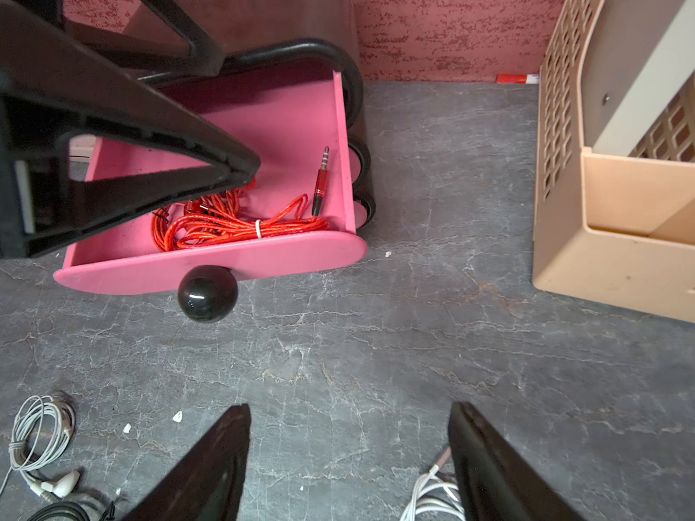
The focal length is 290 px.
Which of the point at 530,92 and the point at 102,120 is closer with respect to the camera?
the point at 102,120

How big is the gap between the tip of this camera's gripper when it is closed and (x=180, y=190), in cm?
10.1

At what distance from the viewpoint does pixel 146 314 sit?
31.8 cm

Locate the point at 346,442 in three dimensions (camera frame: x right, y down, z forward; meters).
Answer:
(-0.001, 0.134, 0.235)

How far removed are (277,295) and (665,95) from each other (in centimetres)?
31.7

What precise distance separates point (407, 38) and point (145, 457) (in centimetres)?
54.9

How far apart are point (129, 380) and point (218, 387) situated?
96mm

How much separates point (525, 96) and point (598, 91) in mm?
186

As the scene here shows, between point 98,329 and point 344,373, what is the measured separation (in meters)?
0.276

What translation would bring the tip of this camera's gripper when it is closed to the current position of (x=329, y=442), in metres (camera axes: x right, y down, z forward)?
(-0.014, 0.087, 0.141)

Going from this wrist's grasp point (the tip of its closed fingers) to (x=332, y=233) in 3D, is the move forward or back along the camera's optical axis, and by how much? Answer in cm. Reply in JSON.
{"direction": "forward", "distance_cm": 4.4}

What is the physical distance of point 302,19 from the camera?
18.2 cm

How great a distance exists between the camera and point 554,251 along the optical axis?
0.229m

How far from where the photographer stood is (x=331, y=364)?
26.4 centimetres

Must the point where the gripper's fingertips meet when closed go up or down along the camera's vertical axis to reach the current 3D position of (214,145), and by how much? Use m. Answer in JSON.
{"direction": "up", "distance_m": 0.087}

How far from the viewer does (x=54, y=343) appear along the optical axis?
12.54 inches

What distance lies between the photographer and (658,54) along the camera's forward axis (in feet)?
0.532

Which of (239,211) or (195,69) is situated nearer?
(195,69)

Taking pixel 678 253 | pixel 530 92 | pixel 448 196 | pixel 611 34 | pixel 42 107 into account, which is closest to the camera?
pixel 42 107

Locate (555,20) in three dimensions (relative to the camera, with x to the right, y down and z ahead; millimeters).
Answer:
(255, -274, 355)

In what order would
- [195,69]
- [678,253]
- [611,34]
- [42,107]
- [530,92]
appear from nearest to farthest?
[42,107]
[195,69]
[678,253]
[611,34]
[530,92]

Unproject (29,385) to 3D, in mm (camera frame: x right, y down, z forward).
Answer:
(-326, 119, 299)

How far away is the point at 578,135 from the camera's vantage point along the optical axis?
0.223 metres

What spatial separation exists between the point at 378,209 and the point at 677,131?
257mm

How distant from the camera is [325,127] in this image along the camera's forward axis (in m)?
0.206

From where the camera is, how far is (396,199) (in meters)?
0.339

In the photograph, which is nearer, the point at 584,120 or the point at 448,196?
the point at 584,120
